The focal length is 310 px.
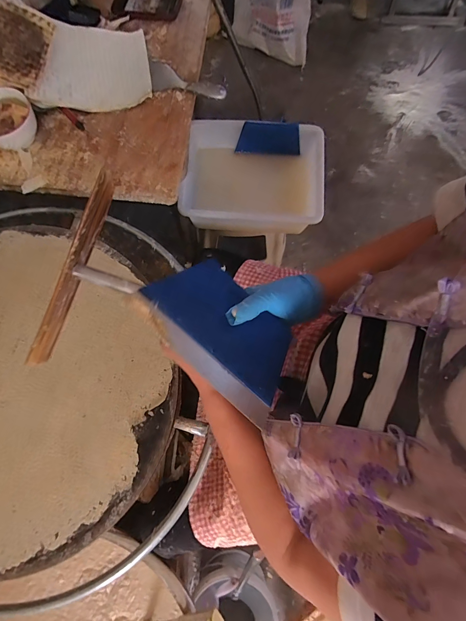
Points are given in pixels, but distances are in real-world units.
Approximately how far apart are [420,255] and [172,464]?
770 millimetres

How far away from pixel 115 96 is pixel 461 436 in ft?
2.797

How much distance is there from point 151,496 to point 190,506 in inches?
6.49

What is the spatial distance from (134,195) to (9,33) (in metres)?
0.387

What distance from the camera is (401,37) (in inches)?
54.91

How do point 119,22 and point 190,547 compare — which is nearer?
point 190,547

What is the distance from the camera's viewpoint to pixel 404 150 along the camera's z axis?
4.208ft

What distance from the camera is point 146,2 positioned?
77.8 cm

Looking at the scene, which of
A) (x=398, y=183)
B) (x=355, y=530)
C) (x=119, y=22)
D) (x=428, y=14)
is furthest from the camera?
(x=428, y=14)

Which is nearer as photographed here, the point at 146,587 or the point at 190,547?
the point at 190,547

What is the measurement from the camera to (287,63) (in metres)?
1.490

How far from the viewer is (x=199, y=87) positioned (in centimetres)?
70.0

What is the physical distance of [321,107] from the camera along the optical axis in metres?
1.448

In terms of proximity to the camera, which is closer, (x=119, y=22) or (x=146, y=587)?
(x=146, y=587)

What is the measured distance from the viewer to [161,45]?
762 millimetres

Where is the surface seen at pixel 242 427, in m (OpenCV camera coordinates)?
(0.011, 0.135, 0.341)

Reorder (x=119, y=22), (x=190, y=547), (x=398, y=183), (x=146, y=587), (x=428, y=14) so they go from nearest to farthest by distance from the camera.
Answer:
1. (x=190, y=547)
2. (x=146, y=587)
3. (x=119, y=22)
4. (x=398, y=183)
5. (x=428, y=14)

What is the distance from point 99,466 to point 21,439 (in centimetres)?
13.9

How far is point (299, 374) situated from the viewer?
0.442m

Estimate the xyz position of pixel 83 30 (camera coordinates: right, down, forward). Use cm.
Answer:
(-32.2, -59.4, 69.5)

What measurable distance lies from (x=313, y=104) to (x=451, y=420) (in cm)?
160.6

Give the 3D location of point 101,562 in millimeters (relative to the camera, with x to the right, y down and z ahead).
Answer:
(-290, 560, 626)

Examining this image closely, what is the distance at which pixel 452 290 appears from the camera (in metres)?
0.214
